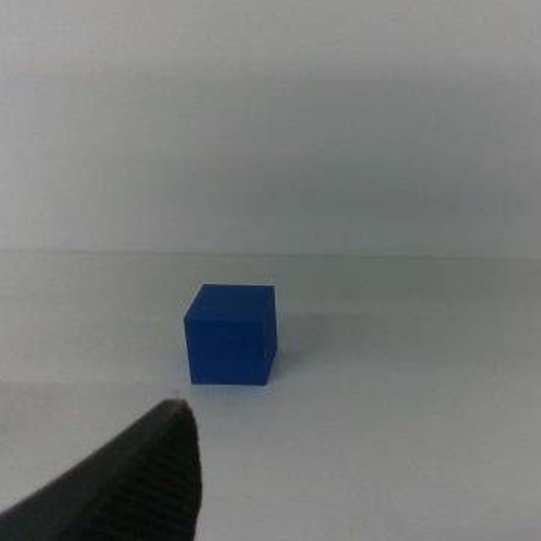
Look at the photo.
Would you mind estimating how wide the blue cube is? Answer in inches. around 2.4 in
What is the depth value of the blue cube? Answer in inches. around 17.2 in
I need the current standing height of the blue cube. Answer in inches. around 2.1 in
